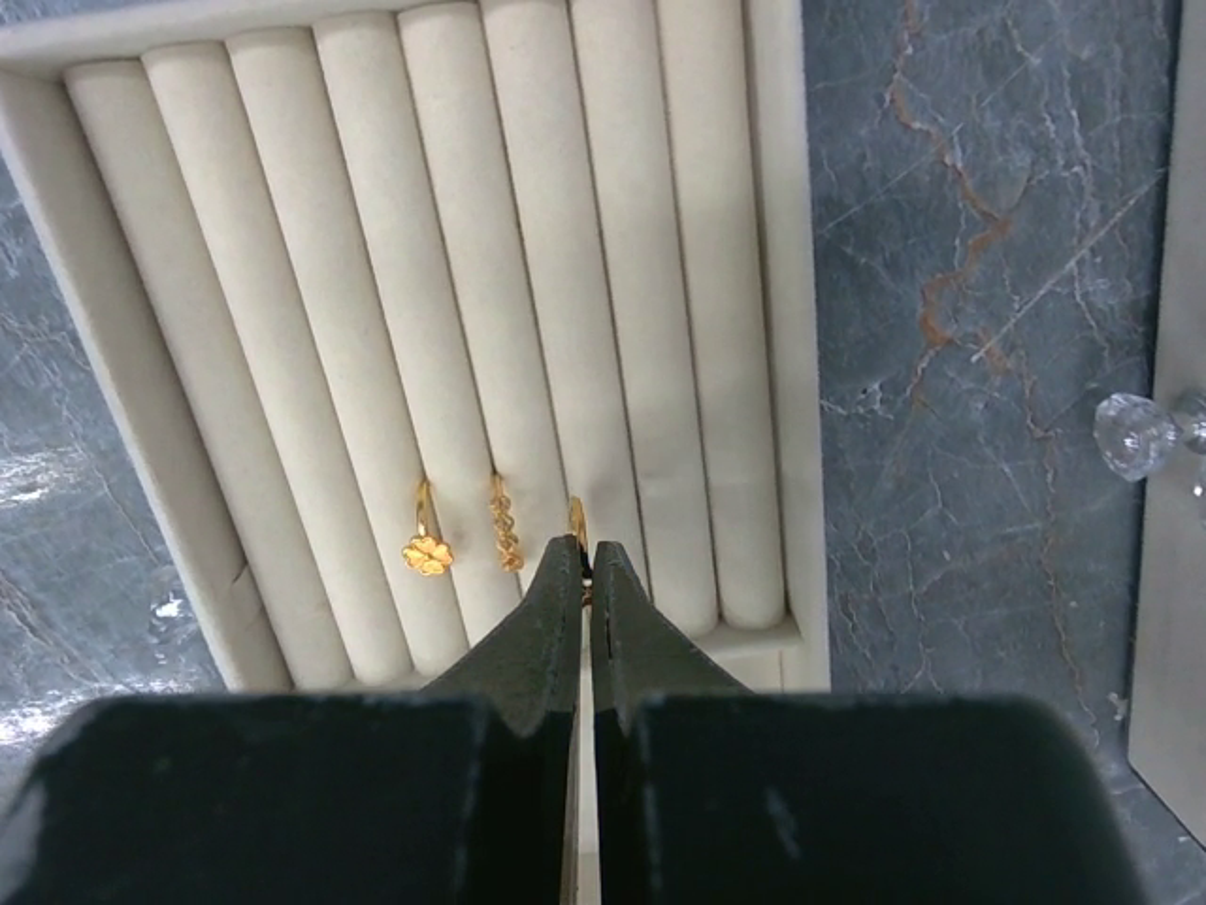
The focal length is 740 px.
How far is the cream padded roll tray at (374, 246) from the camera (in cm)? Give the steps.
Real size ≈ 13.5 cm
Edge pixels: (86, 345), (815, 343)
Apparent size = √((815 − 86)² + (345 − 343)²) = 729 px
Depth = focal length × real size / apparent size = 740 × 13.5 / 729 = 13.7 cm
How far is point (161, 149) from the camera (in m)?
0.14
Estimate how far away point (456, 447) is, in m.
0.16
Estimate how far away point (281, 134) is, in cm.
13.4
